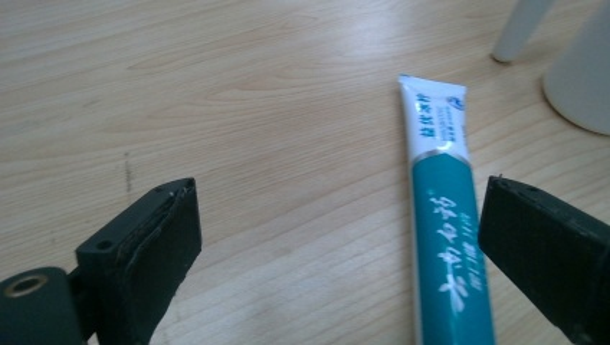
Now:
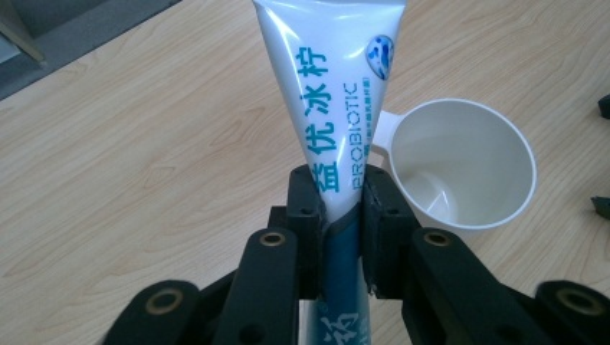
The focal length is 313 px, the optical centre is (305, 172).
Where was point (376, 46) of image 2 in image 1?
moved
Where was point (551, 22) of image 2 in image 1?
out of view
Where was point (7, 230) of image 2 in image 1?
[139, 35]
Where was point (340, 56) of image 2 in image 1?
moved
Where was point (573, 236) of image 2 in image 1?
out of view
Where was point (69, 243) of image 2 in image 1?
[198, 56]
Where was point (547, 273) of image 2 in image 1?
out of view
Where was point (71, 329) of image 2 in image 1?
[187, 124]
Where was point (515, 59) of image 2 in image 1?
out of view
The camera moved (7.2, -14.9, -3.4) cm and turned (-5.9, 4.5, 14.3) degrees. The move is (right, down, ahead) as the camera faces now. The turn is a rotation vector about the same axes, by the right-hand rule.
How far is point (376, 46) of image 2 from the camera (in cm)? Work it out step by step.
In image 1: it moved, so can't triangulate
Depth by eye ≈ 7.9 cm
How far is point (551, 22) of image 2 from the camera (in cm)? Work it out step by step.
In image 1: out of view, so can't triangulate
Depth by eye ≈ 31.7 cm
